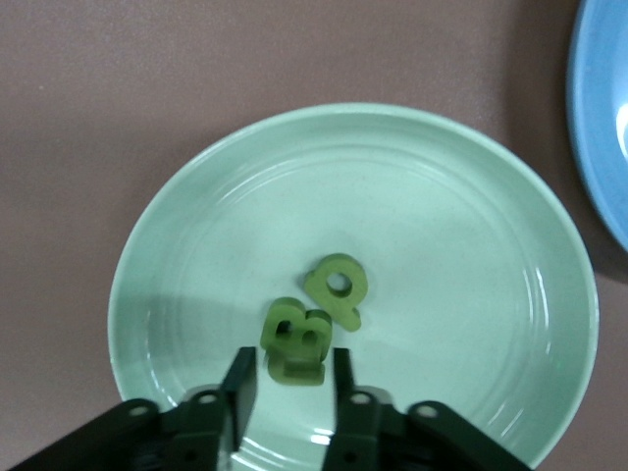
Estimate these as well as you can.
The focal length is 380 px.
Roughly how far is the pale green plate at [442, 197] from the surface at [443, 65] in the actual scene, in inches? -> 2.1
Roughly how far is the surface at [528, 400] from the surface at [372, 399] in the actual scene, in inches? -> 3.9
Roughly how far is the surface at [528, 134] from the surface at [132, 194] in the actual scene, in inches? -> 6.7
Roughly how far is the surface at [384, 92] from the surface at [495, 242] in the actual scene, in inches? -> 3.1
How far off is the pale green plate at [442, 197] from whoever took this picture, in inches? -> 6.2
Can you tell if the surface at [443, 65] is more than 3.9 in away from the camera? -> yes
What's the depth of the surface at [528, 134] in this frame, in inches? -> 6.2
